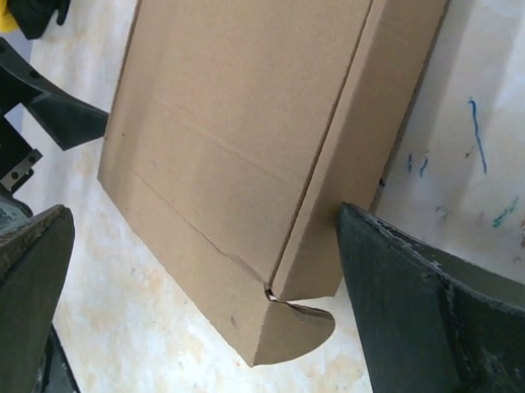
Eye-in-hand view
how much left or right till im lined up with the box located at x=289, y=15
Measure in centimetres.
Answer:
3.1 cm to the right
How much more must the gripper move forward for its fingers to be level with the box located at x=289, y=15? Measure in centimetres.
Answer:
6.0 cm
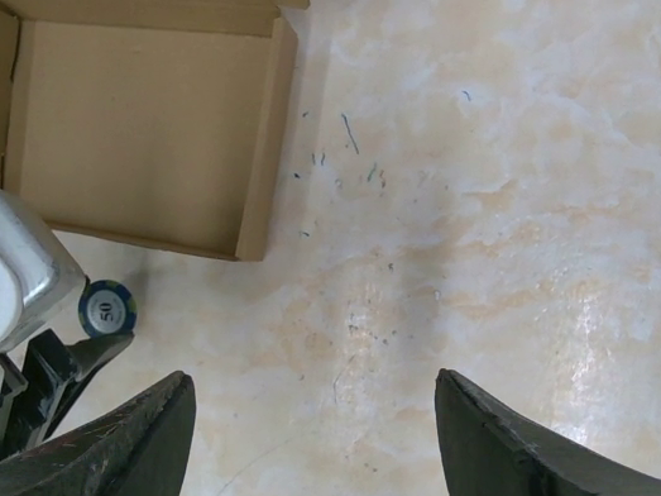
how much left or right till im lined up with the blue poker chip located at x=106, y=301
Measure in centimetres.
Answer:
13.1 cm to the left
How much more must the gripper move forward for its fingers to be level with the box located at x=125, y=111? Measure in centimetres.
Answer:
23.5 cm
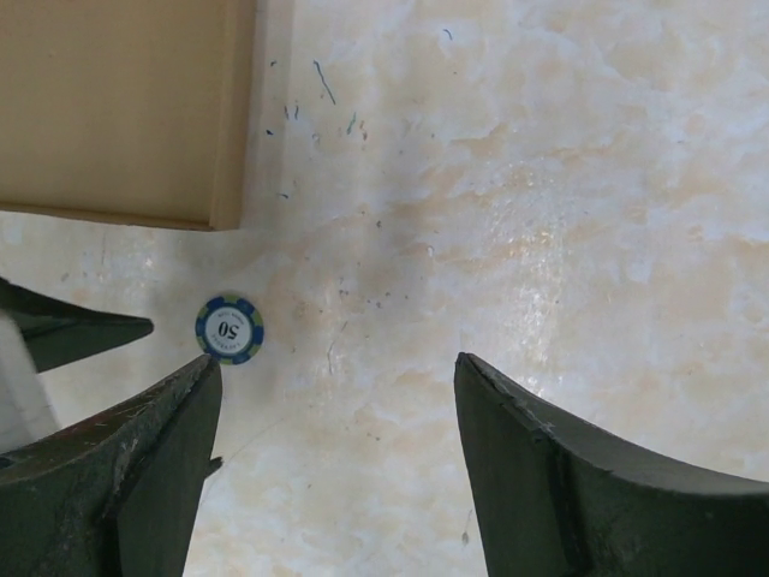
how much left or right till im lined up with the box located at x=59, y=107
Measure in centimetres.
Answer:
16.0 cm to the left
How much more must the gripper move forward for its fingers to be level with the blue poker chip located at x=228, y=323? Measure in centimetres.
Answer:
9.6 cm
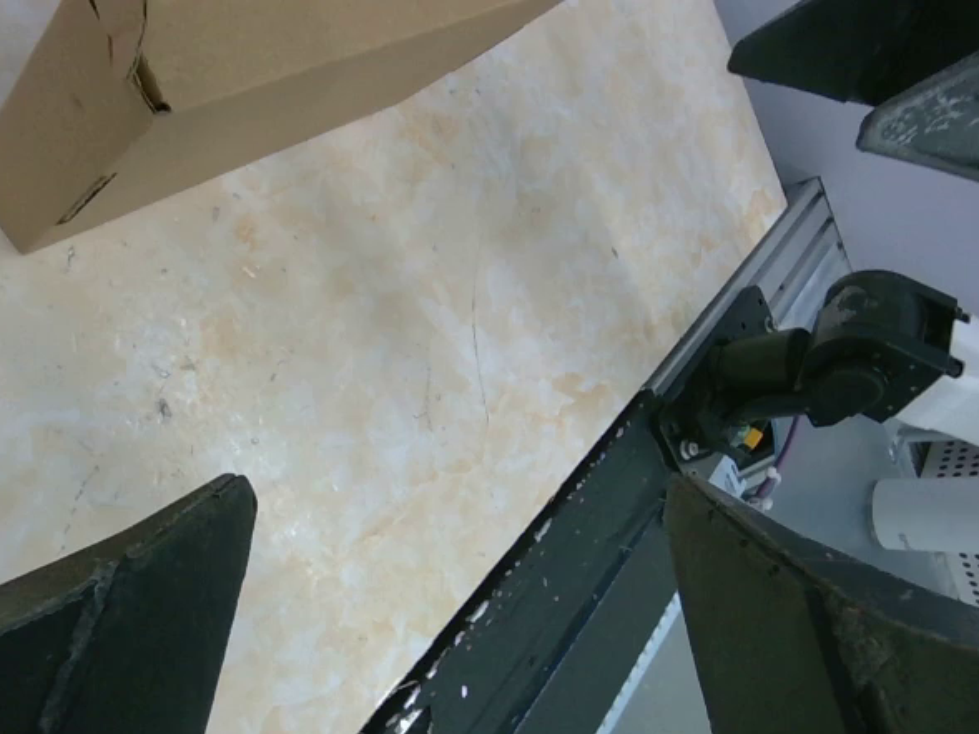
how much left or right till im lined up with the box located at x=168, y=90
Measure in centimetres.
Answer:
6.2 cm to the left
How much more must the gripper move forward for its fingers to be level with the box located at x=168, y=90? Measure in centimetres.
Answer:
6.8 cm
